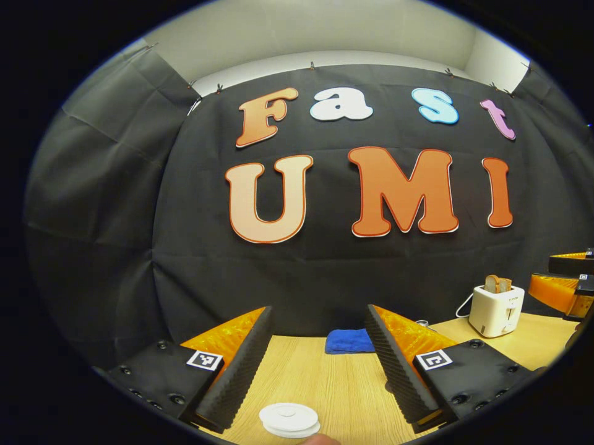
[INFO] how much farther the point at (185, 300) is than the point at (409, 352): 56 centimeters
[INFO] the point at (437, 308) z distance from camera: 49 centimeters
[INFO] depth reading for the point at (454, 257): 48 centimeters
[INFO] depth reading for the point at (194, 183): 69 centimeters
